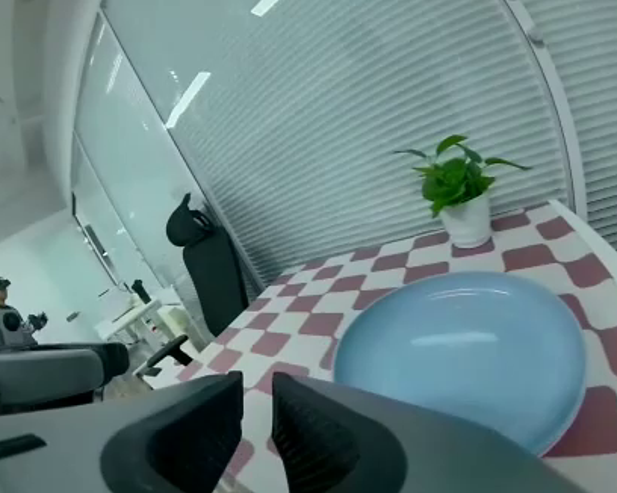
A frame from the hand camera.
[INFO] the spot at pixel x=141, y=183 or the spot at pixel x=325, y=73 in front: spot at pixel x=325, y=73
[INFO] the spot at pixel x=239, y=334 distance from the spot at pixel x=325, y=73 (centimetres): 69.8
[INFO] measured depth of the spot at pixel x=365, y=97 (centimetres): 52.2
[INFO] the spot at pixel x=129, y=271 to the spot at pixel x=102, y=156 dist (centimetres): 116.5
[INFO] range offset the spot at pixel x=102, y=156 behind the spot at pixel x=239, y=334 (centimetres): 62.6
